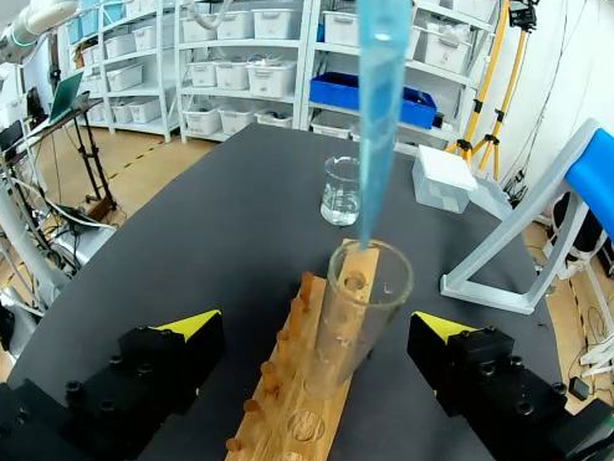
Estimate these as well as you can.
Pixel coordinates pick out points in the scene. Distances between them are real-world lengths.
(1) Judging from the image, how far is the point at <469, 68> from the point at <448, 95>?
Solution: approx 31.7 cm
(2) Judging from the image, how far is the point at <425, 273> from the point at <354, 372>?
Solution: approx 16.9 cm
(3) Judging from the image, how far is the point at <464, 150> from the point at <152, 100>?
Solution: approx 305.4 cm
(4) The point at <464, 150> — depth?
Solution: It's about 138.6 cm away.
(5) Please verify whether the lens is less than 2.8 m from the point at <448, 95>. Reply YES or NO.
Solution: YES.
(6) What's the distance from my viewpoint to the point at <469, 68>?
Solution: The point at <469, 68> sits about 144.5 cm away.
